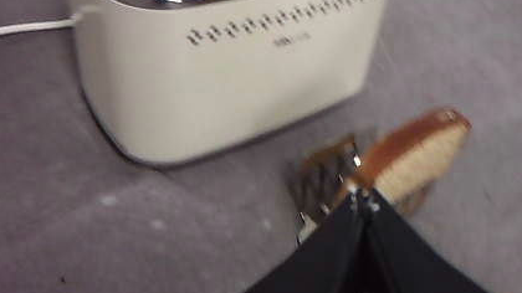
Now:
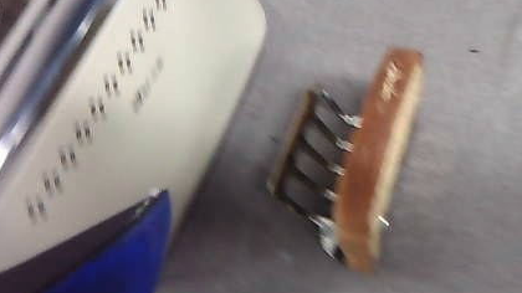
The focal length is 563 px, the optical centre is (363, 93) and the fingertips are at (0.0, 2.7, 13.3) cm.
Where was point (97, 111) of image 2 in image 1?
[261, 23]
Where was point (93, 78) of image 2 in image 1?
[272, 5]
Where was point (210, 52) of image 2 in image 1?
[328, 63]
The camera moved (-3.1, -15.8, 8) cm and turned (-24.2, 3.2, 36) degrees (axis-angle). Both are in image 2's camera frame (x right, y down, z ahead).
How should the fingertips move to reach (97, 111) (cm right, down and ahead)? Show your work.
In image 1: (261, 23)
Lens distortion: small
Corrected for the turn = (261, 23) rotated by (24.2, -3.2, -36) degrees = (111, -132)
Parallax in y = -132 - 111 = -243 px
Pixels from centre = -132 - 93 = -225 px
Depth = (focal length * move down - pixels from centre * move ahead) / parallax = (563 * (-15.8) - (-225) * 8) / (-243) = (-8895.4 - (-1800)) / (-243) = -7095.4 / (-243) = 29.2 cm
Right of the camera = (x - centre x) * depth / focal length = (97 - 363) * 29.2 / 563 = -13.8 cm
Down from the camera = (y - centre y) * depth / focal length = (111 - 93) * 29.2 / 563 = 0.9 cm
Offset = (right, down, depth) - fingertips = (-13.8, 0.9, 29.2) - (0.0, 2.7, 13.3) = (-13.8, -1.8, 15.9) cm
Between the fingers? no
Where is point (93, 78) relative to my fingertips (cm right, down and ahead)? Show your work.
In image 1: (272, 5)
Lens distortion: small
Corrected for the turn = (272, 5) rotated by (24.2, -3.2, -36) degrees = (105, -159)
Parallax in y = -159 - 78 = -237 px
Pixels from centre = -159 - 93 = -252 px
Depth = (focal length * move down - pixels from centre * move ahead) / parallax = (563 * (-15.8) - (-252) * 8) / (-237) = (-8895.4 - (-2016)) / (-237) = -6879.4 / (-237) = 29.0 cm
Right of the camera = (x - centre x) * depth / focal length = (93 - 363) * 29.0 / 563 = -13.9 cm
Down from the camera = (y - centre y) * depth / focal length = (78 - 93) * 29.0 / 563 = -0.8 cm
Offset = (right, down, depth) - fingertips = (-13.9, -0.8, 29.0) - (0.0, 2.7, 13.3) = (-13.9, -3.5, 15.7) cm
Between the fingers? no
